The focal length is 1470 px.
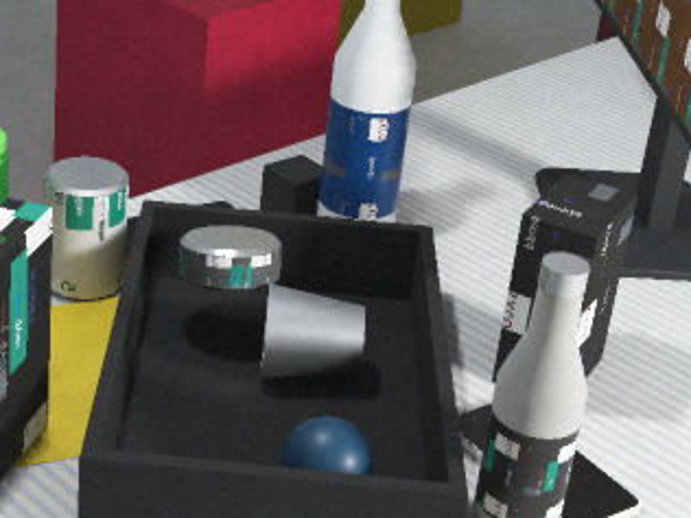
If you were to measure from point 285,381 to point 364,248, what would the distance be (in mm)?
169

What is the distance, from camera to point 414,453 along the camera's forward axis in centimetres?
115.1

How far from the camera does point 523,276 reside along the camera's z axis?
119.8cm

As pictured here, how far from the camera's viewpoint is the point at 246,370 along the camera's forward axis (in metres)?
1.222

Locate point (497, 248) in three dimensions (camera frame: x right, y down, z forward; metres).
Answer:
(0.148, -0.011, 1.465)

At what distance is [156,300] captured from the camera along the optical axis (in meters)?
1.301

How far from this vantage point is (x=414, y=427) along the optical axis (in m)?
1.181

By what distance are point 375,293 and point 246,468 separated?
38.4 centimetres

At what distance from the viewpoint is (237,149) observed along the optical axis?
8.768ft

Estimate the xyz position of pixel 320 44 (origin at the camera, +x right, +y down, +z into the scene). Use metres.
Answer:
(-0.046, -0.398, 2.721)

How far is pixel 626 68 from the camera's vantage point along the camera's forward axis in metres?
1.933

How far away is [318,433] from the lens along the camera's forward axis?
1.049 meters

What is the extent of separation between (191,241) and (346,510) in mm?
305
